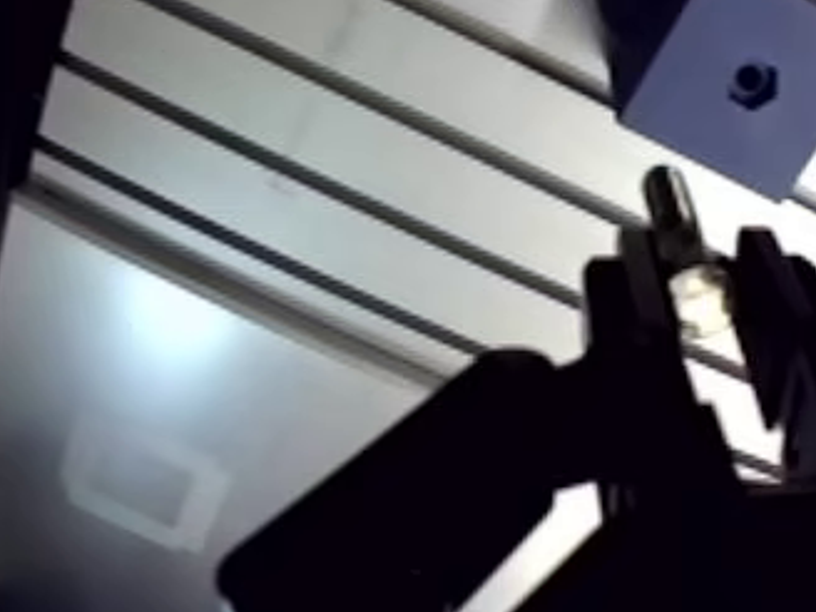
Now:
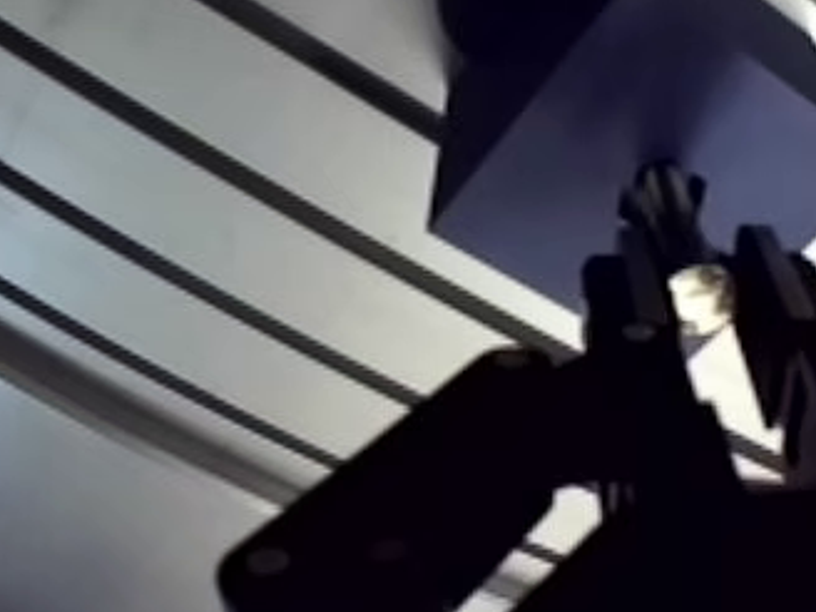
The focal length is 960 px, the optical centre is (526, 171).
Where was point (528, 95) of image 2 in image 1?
[670, 33]
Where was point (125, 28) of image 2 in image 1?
[386, 48]
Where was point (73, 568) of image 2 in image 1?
hidden
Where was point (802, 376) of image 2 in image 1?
on the gripper
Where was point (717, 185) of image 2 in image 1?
[785, 75]
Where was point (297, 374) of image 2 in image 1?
[512, 299]
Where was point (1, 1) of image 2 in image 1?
[291, 38]
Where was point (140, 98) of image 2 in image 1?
[397, 97]
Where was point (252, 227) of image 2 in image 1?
[478, 184]
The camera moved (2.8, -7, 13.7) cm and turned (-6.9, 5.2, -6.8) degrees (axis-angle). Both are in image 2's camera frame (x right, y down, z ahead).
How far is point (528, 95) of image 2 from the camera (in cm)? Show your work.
In image 1: (670, 33)
Lens distortion: small
With the camera's turn undone = (670, 33) rotated by (6.9, -5.2, 6.8) degrees = (607, -72)
Disparity in y = -72 − 95 = -167 px
Pixels from centre = -72 − 171 = -243 px
Depth = (focal length × move down − pixels from centre × move ahead) / disparity = (960 × (-7) − (-243) × 13.7) / (-167) = (-6720 − (-3329.1)) / (-167) = -3390.9 / (-167) = 20.3 cm
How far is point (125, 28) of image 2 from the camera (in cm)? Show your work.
In image 1: (386, 48)
Lens distortion: too large to triangulate
Estimated depth ≈ 26.0 cm
